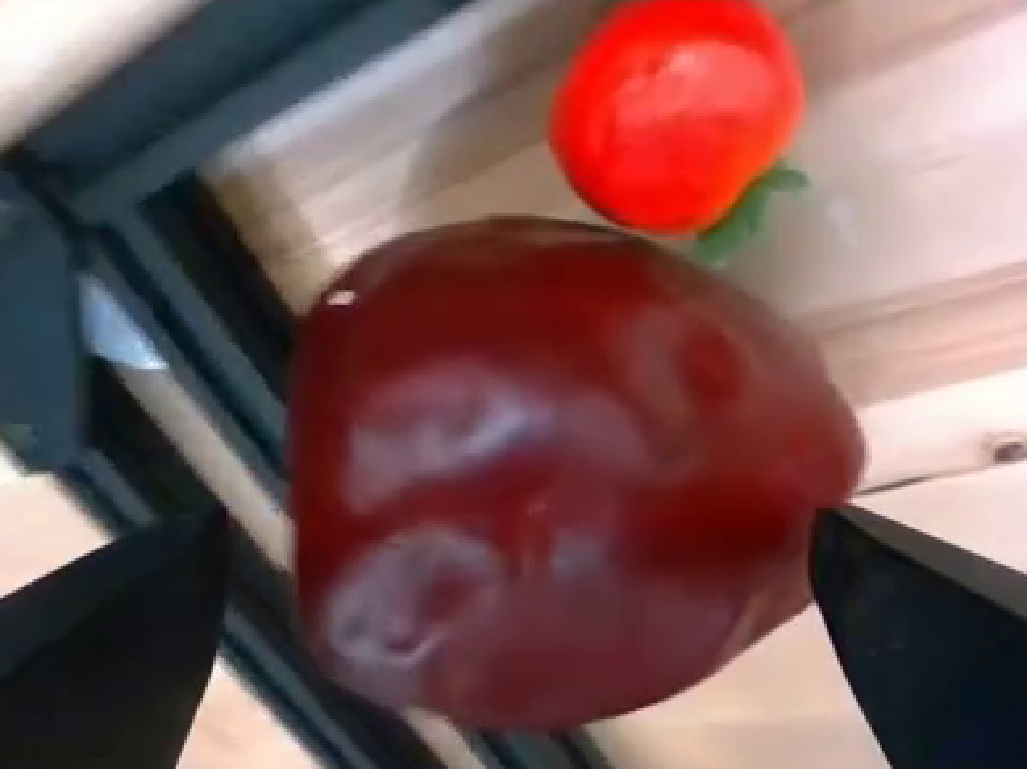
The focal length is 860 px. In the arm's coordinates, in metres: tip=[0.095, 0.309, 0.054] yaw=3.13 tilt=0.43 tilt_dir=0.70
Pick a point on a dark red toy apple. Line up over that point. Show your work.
Dark red toy apple: at (559, 512)
Where the gripper would land: (531, 548)
Gap right in the picture ≈ 0.004 m
Gap up in the picture ≈ 0.009 m
Picture right, in the arm's axes = (cos(yaw), sin(yaw)) = (cos(3.13), sin(3.13)) = (-1.000, 0.012)
Picture up, in the arm's axes = (-sin(yaw), cos(yaw)) = (-0.012, -1.000)
Move = gap right × picture right + gap up × picture up = 0.004 × (-1.000, 0.012) + 0.009 × (-0.012, -1.000) = (-0.004, -0.009) m
New position = tip + move = (0.095, 0.309) + (-0.004, -0.009) = (0.091, 0.300) m
Length of the move = √((-0.004)² + (-0.009)²) = 0.010 m
Already lined up (within 0.02 m)? 0.010 < 0.02, so yes
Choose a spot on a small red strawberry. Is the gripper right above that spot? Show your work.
Small red strawberry: at (675, 101)
Where the gripper would land: (531, 548)
Gap right in the picture ≈ 0.007 m
Gap up in the picture ≈ 0.047 m
Picture right, in the arm's axes = (cos(yaw), sin(yaw)) = (cos(3.13), sin(3.13)) = (-1.000, 0.012)
Picture up, in the arm's axes = (-sin(yaw), cos(yaw)) = (-0.012, -1.000)
Move = gap right × picture right + gap up × picture up = 0.007 × (-1.000, 0.012) + 0.047 × (-0.012, -1.000) = (-0.008, -0.047) m
New position = tip + move = (0.095, 0.309) + (-0.008, -0.047) = (0.087, 0.262) m
Length of the move = √((-0.008)² + (-0.047)²) = 0.048 m
Lined up (within 0.02 m)? 0.048 ≥ 0.02, so no
